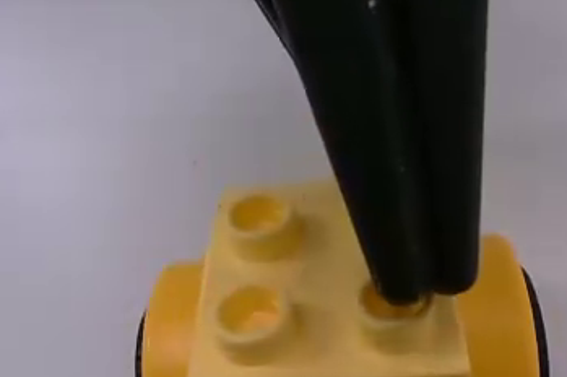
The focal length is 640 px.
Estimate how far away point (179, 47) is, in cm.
19.4
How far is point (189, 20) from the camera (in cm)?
20.3
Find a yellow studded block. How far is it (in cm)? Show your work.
Pixel: (312, 372)
Opposite edges: (193, 332), (458, 316)
Span in the image = sqrt((458 - 193)^2 + (332 - 316)^2) = 265 px
True span ≈ 3.2 cm
Distance = focal length * true span / span in the image = 640 * 3.2 / 265 = 7.7 cm
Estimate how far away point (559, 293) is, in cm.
12.7
